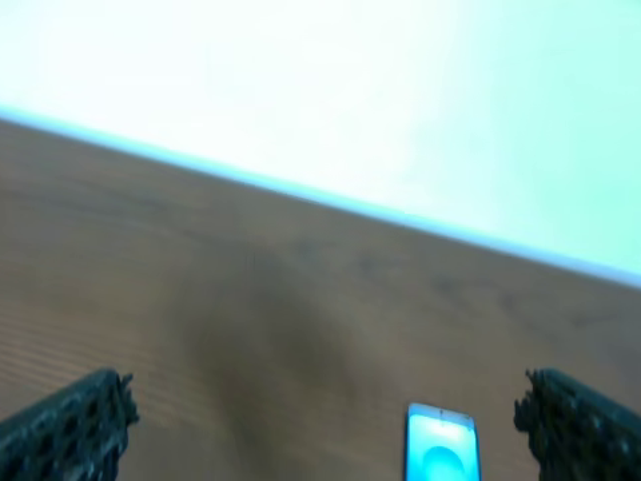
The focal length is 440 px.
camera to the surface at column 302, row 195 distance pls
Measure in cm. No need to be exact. About 62cm
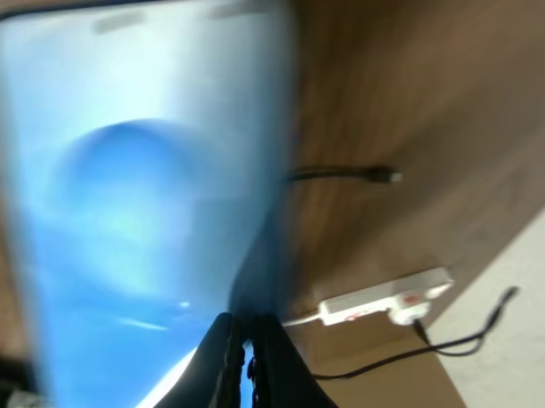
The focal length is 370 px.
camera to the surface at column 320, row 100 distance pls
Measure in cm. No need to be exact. About 24cm
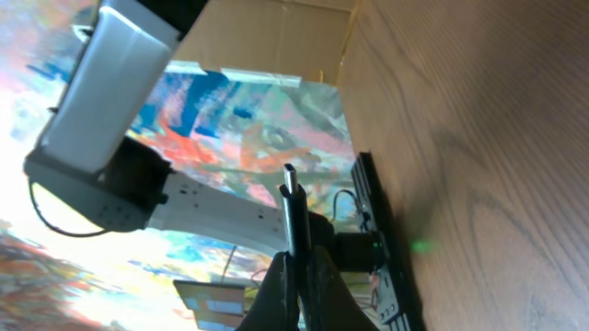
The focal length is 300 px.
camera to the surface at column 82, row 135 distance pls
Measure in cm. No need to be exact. About 26cm
